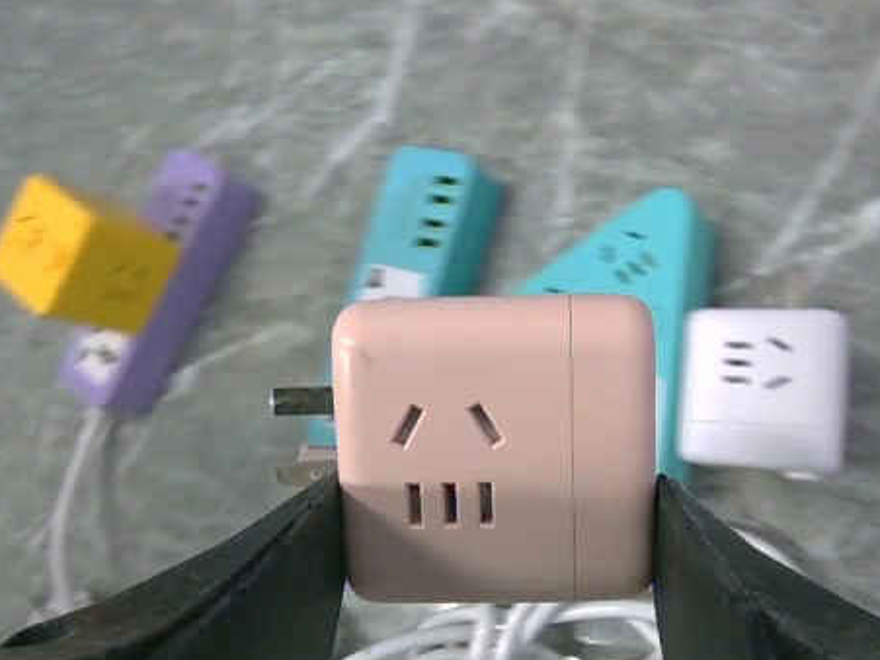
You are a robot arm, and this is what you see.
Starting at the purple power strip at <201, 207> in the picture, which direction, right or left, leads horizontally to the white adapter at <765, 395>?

Right.

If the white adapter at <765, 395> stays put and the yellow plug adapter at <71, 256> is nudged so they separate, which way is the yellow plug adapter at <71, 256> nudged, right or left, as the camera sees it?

Left.

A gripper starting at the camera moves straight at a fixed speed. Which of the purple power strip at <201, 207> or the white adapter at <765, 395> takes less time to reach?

The white adapter.

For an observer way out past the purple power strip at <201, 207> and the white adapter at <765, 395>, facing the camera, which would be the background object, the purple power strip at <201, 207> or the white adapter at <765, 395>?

The white adapter.

